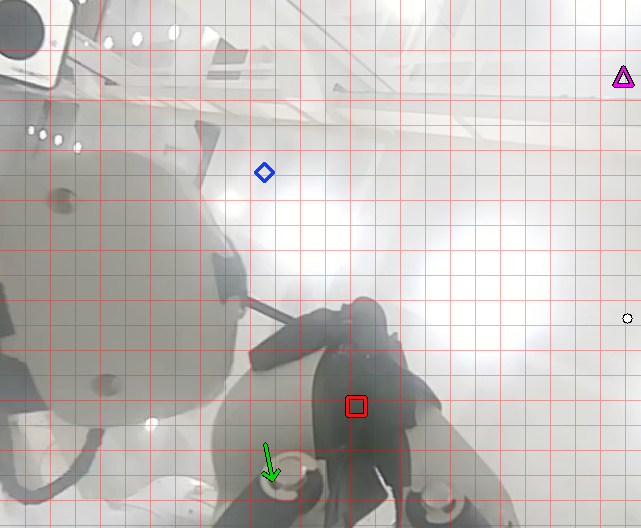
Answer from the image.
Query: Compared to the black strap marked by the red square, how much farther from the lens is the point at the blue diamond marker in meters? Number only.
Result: 4.95
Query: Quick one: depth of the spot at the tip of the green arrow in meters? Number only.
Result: 0.10
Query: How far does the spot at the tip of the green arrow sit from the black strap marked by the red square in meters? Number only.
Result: 0.04
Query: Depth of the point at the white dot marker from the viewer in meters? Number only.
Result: 2.33
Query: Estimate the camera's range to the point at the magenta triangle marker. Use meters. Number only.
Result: 2.66
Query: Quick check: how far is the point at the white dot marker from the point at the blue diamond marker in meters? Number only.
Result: 3.54
